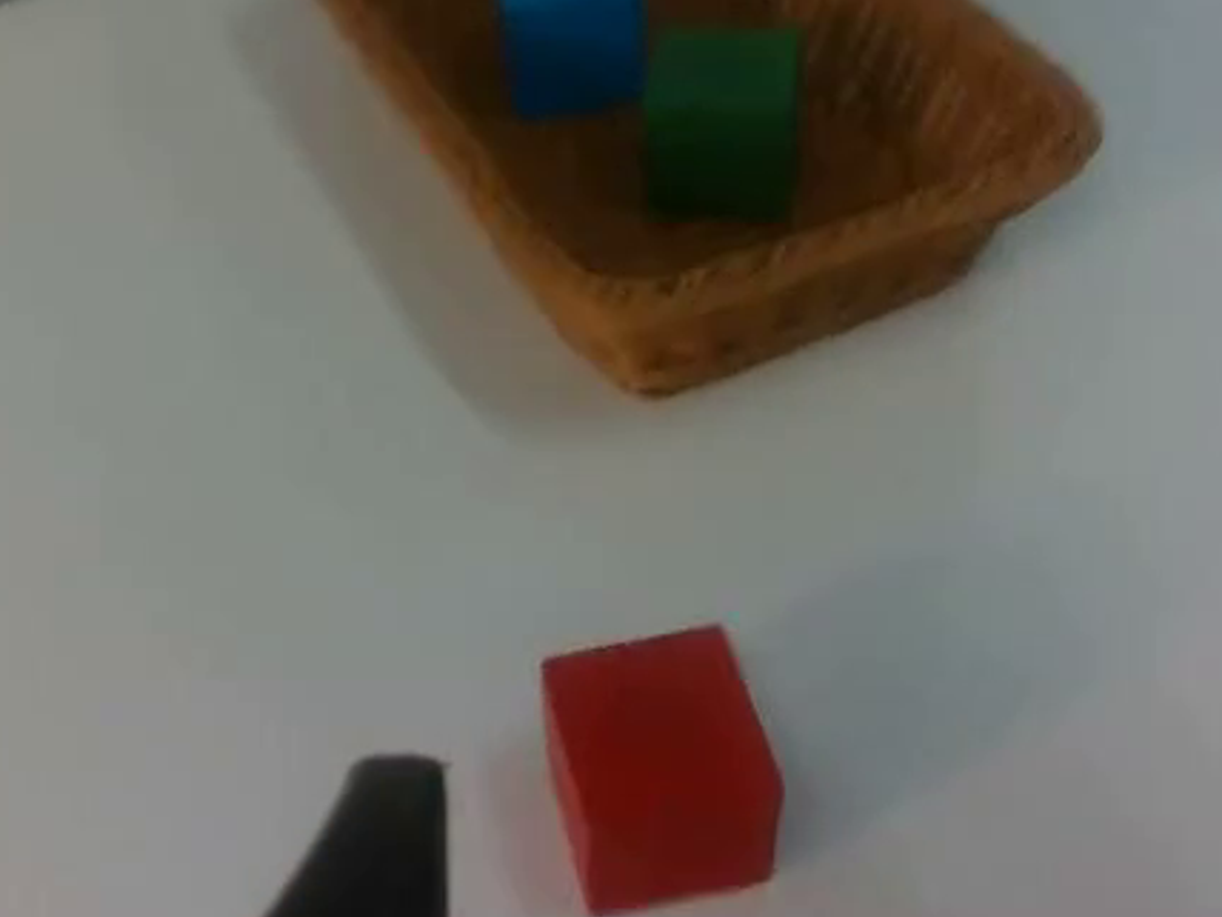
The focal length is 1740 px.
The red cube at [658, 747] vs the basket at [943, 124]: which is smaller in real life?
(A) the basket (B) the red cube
(B) the red cube
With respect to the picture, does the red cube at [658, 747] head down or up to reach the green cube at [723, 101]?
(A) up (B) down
(A) up
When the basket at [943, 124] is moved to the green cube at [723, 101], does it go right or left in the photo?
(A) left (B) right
(A) left
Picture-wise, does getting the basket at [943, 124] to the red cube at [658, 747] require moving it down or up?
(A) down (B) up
(A) down
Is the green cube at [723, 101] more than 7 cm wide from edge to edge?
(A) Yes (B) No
(B) No
